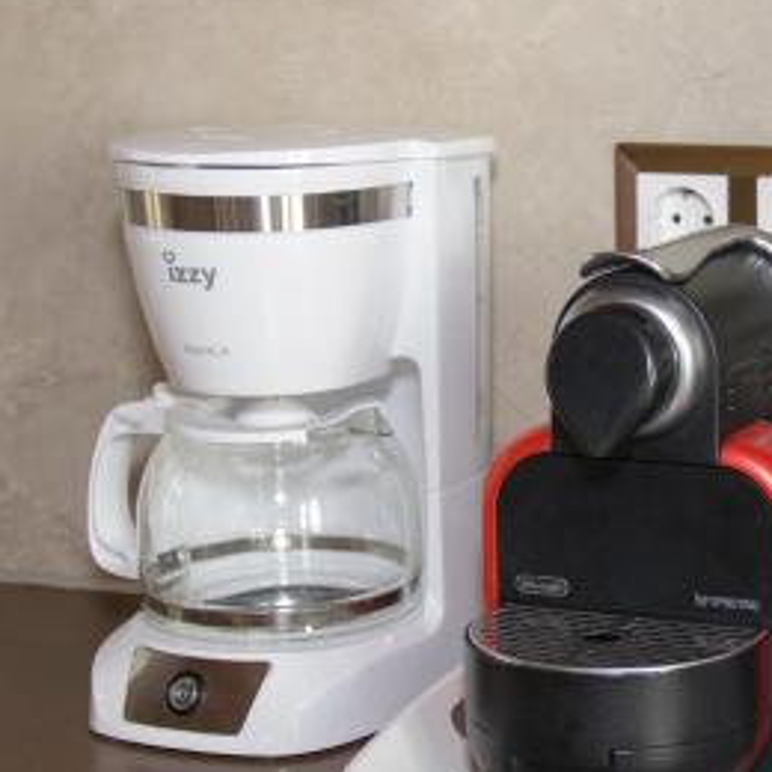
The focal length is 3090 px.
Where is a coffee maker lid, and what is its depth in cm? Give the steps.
Position in the image: (292, 146)
Opposite edges: (111, 149), (491, 144)
Size in pixels = √((491 − 111)² + (149 − 144)²) = 380 px
Real size ≈ 18.5 cm
Depth = focal length × real size / size in pixels = 3090 × 18.5 / 380 = 150.4 cm
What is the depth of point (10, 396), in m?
1.81
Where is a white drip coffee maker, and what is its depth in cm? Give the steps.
Position in the image: (292, 437)
Opposite edges: (256, 752), (334, 135)
Size in pixels = √((334 − 256)² + (752 − 135)²) = 622 px
Real size ≈ 31.2 cm
Depth = focal length × real size / size in pixels = 3090 × 31.2 / 622 = 155.0 cm
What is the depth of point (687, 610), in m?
1.41
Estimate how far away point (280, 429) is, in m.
1.54
